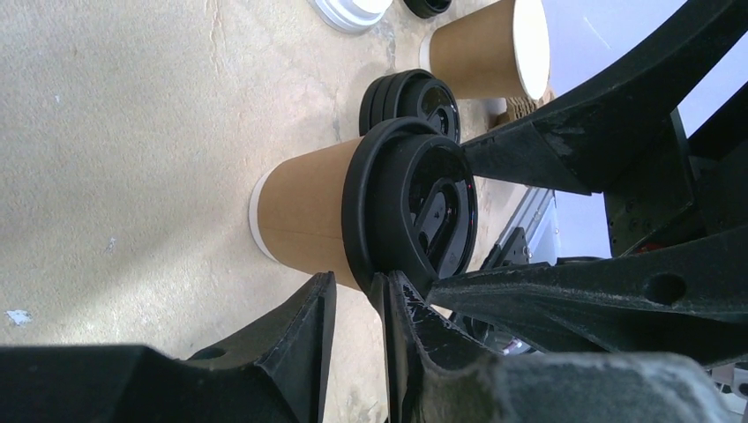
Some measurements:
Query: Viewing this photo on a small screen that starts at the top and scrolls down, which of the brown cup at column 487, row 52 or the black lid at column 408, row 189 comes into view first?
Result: The brown cup
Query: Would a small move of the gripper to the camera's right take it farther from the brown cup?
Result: No
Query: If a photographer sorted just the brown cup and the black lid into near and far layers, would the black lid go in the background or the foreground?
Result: The foreground
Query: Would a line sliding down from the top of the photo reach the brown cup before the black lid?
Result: Yes
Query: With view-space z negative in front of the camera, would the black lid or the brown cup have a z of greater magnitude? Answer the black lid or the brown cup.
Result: The brown cup
